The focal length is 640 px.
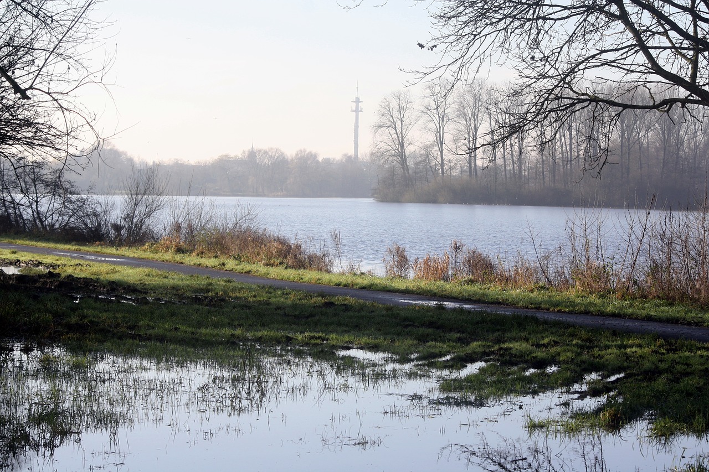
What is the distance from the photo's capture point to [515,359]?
8539 mm

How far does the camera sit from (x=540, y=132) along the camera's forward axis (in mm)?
11828

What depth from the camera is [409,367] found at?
8102mm

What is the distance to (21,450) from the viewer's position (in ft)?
17.1

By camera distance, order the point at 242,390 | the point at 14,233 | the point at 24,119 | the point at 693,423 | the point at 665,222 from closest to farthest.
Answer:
the point at 693,423, the point at 242,390, the point at 24,119, the point at 665,222, the point at 14,233

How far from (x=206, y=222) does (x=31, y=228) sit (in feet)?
33.4

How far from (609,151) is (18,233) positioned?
89.5 feet

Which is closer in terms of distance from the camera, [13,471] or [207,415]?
[13,471]

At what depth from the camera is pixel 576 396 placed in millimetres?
6906

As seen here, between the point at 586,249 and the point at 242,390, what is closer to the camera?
the point at 242,390

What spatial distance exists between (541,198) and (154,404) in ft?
238

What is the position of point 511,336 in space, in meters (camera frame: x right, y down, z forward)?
(2.43, 1.56, 9.92)

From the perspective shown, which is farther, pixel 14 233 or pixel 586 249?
pixel 14 233

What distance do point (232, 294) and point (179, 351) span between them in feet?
16.5

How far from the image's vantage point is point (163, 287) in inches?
565

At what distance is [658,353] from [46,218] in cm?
2975

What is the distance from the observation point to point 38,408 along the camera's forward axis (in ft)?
20.1

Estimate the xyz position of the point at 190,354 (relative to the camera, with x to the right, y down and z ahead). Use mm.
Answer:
(-2152, 1553, 8398)

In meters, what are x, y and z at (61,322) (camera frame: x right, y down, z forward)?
(-4.46, 1.32, 9.76)

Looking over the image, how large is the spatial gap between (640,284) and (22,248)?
21351 mm

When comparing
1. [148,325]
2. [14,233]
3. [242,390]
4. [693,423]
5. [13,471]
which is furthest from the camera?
[14,233]

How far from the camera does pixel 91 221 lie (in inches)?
1191

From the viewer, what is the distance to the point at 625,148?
69.7 metres
